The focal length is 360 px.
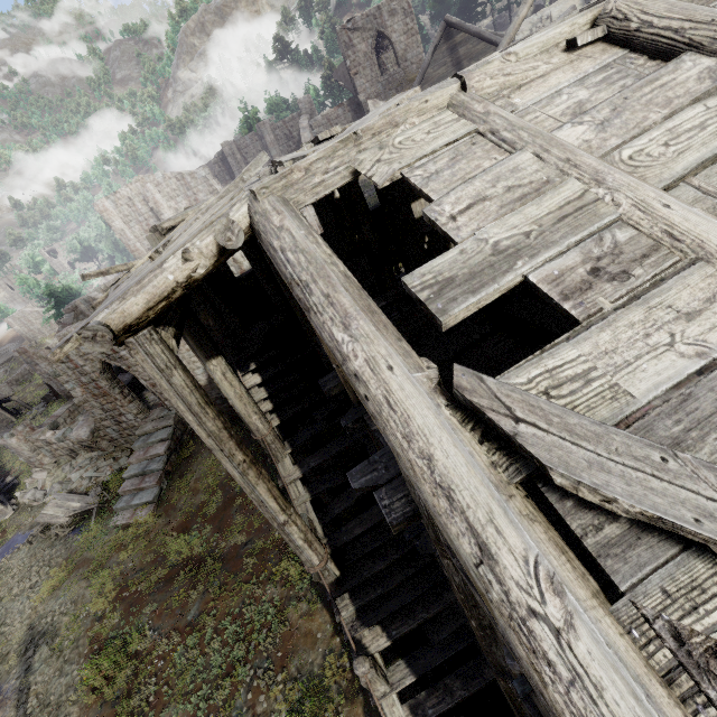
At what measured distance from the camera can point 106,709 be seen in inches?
396

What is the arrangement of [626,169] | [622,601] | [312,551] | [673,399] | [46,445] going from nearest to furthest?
[622,601] → [673,399] → [626,169] → [312,551] → [46,445]

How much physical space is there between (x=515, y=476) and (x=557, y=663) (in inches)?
33.8

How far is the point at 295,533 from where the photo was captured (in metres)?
6.09

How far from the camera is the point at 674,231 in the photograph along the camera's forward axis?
2.70 m

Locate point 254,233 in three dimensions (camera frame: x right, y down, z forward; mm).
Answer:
(-1171, -1411, 4051)

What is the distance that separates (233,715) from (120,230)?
3807cm

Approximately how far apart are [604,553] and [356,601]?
6.48 metres

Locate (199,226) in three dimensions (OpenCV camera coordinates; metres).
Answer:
(-1.98, -1.64, 4.47)

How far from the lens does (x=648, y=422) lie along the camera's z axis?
2.16 m

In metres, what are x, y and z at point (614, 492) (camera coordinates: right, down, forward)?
(1.31, 0.68, 1.83)

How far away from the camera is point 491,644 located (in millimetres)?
4172

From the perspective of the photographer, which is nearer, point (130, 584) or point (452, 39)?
point (130, 584)

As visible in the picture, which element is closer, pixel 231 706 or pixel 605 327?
pixel 605 327

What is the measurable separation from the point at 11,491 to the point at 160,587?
62.4 ft

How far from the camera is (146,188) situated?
31.6 meters

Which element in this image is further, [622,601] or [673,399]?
[673,399]

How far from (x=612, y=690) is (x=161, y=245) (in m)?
5.85

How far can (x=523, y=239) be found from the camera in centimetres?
301

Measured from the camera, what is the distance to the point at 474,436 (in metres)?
2.29

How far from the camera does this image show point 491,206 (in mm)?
3240

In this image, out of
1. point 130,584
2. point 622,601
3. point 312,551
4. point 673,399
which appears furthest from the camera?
point 130,584

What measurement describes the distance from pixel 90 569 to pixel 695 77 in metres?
21.7
